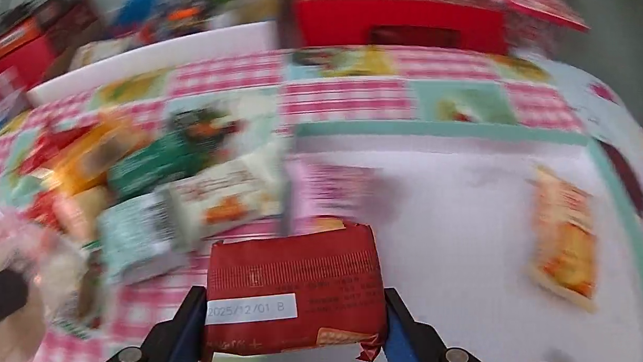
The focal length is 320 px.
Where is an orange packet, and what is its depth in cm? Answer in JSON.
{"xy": [565, 235], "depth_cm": 14.6}
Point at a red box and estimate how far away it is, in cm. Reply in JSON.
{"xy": [395, 10], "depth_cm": 37.9}
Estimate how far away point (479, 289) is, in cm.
17.9
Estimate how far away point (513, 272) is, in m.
0.179
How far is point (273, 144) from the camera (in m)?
0.276
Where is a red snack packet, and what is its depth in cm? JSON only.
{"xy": [295, 288], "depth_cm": 10.3}
